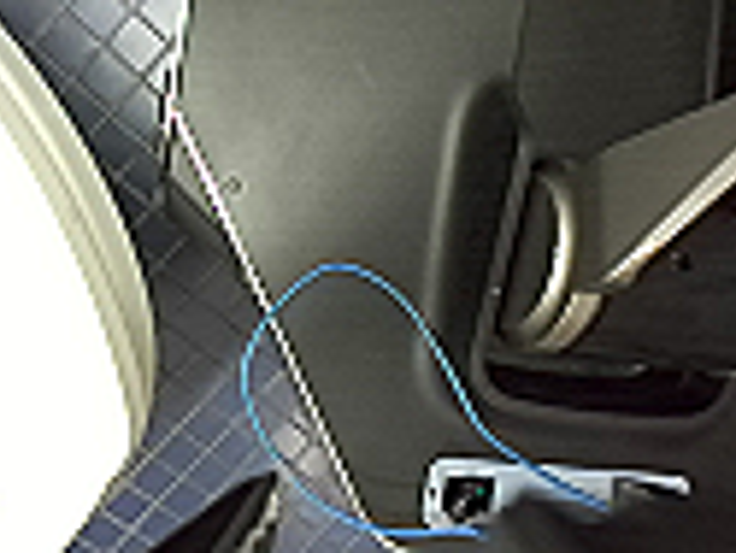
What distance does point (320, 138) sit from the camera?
0.35 metres

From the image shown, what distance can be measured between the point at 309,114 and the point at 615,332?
235mm

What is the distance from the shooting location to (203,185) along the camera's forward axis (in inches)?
13.65

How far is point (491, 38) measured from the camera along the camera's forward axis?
0.37 m

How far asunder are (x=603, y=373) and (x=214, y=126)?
359 millimetres

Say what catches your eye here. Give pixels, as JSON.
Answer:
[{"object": "small white tag", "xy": [550, 491]}]

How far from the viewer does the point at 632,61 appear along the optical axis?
425 millimetres

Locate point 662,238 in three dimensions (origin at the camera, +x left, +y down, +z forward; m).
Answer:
(-0.141, -0.018, 0.259)

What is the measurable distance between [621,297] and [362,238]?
0.16 metres

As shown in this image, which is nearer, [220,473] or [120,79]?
[120,79]

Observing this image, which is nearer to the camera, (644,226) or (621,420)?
(644,226)

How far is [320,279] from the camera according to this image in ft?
1.18

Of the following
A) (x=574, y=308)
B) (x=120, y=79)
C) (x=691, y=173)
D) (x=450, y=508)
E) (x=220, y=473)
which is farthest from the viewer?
(x=220, y=473)

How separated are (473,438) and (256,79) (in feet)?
0.97

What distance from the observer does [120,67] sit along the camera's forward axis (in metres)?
0.59

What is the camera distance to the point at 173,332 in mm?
661

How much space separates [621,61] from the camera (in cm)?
42.3

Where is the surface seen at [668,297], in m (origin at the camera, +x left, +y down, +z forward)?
(-0.170, 0.012, 0.305)
